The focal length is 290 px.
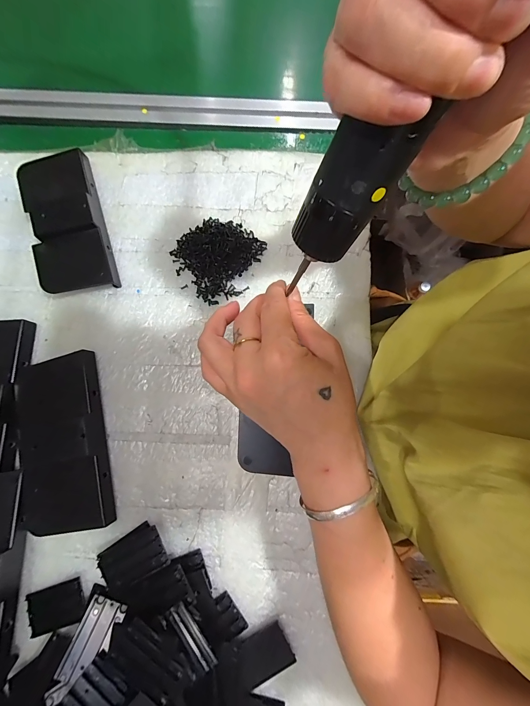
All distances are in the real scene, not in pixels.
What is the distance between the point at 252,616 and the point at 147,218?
41.8 centimetres

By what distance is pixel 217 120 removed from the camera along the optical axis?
0.367m

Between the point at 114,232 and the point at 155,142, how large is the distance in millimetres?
130

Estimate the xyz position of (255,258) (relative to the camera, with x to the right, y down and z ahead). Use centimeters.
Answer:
(-1.0, -10.5, 32.6)

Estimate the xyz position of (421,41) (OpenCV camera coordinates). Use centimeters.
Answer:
(4.4, -8.7, 8.2)

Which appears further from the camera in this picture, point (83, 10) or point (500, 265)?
point (83, 10)

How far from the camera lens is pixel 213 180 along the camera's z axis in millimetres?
342

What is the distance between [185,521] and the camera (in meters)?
0.284

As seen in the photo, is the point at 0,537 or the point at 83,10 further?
the point at 83,10

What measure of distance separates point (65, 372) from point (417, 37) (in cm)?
33.7

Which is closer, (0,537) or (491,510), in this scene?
(491,510)

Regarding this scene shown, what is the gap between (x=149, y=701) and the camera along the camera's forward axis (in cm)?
22.4

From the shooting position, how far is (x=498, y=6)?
75mm

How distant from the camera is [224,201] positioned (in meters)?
0.341

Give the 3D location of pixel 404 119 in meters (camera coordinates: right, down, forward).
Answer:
(0.047, -0.079, 0.099)

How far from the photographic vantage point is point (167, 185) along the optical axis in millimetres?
341

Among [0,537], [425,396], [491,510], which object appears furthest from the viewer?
[0,537]

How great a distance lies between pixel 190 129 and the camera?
364 millimetres

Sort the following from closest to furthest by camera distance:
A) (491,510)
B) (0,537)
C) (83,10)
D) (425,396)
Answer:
(491,510)
(425,396)
(0,537)
(83,10)

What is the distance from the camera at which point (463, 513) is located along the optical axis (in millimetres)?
173

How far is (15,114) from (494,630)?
26.05 inches

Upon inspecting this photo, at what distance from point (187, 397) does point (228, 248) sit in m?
0.165

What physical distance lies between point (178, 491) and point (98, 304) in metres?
0.215
